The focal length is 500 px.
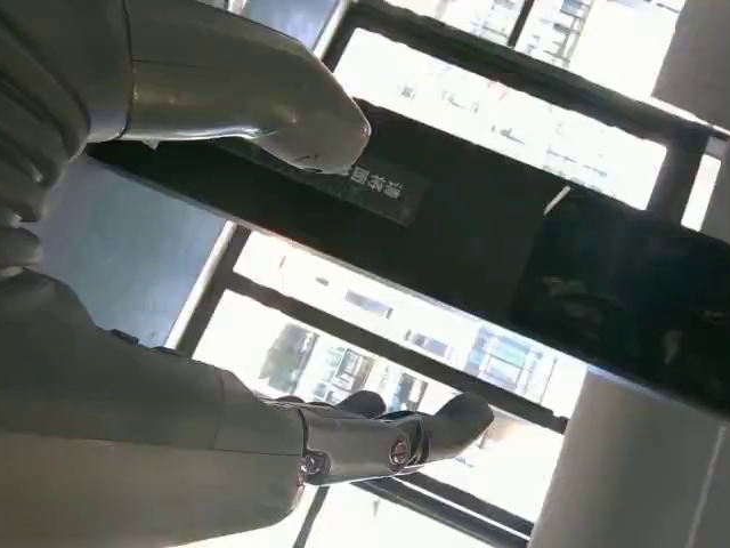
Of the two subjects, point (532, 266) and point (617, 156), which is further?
point (617, 156)

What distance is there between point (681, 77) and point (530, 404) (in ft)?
6.495

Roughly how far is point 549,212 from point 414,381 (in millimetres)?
2236

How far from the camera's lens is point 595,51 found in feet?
9.419

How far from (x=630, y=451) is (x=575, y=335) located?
2118 millimetres

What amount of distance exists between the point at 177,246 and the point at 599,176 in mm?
2628

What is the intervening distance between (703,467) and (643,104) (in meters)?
1.888

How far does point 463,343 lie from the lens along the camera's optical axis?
2618 mm

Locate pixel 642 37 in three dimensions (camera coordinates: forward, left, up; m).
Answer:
(2.858, -1.628, 1.389)

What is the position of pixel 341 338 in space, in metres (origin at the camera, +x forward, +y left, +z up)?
(2.622, 0.124, -0.342)

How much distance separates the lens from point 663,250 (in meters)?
0.415

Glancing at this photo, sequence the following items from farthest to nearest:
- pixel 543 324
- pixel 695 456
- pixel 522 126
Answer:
pixel 522 126 > pixel 695 456 > pixel 543 324

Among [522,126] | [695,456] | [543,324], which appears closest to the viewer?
[543,324]

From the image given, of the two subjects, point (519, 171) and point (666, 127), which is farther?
point (666, 127)

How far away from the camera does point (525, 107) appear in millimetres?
2871

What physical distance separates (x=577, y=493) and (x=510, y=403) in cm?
53.9

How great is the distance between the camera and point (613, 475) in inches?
83.38

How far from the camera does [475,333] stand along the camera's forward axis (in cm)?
262.7

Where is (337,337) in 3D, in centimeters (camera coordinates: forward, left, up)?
(262.4, 14.8, -33.6)

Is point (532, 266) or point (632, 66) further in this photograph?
point (632, 66)

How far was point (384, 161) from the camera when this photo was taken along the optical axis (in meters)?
0.436

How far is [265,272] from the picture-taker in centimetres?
271.5

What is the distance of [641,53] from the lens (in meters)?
2.844
